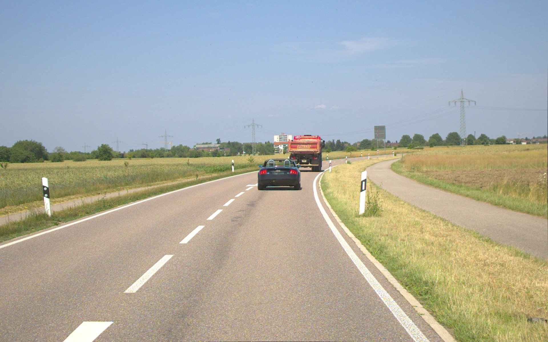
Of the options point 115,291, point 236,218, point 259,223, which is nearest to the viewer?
point 115,291

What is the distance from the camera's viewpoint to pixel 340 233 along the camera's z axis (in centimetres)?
1869

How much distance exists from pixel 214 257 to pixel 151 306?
466 centimetres

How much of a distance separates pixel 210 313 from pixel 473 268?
4.66m

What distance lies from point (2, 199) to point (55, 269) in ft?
90.5

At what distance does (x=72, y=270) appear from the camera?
41.6 feet

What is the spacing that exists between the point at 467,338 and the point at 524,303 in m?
1.85

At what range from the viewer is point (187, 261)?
45.0 ft

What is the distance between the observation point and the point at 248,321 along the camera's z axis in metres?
8.91

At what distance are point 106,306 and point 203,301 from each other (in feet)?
3.30

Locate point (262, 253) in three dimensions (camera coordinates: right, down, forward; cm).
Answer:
(-15, 129, 1480)

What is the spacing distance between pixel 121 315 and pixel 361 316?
224 centimetres

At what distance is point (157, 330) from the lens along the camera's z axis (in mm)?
8517

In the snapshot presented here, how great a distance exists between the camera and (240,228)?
1982 centimetres

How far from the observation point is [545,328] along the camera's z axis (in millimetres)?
8061

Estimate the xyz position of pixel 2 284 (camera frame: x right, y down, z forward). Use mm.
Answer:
(-3111, 1347, 11288)

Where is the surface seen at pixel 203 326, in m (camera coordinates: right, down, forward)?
(-0.61, 1.40, 8.68)

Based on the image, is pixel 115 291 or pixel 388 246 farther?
pixel 388 246

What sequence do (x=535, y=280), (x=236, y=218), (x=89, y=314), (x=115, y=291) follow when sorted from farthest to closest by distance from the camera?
(x=236, y=218)
(x=535, y=280)
(x=115, y=291)
(x=89, y=314)

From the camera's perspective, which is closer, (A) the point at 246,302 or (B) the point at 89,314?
(B) the point at 89,314

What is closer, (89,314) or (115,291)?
(89,314)

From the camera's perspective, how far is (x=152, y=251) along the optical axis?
49.5ft

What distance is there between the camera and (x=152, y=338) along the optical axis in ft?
26.5
